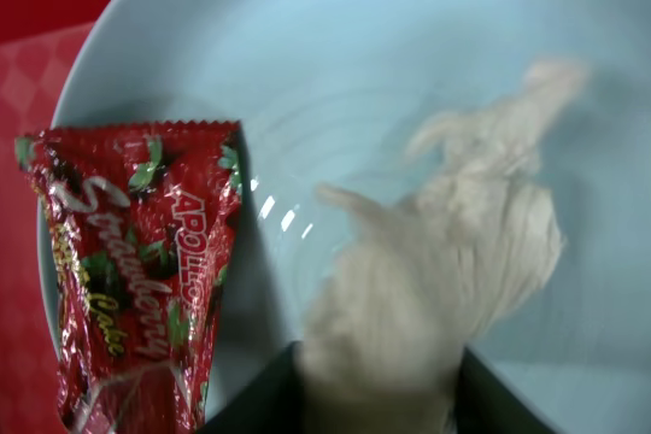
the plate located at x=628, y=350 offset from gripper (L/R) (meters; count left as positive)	-0.064
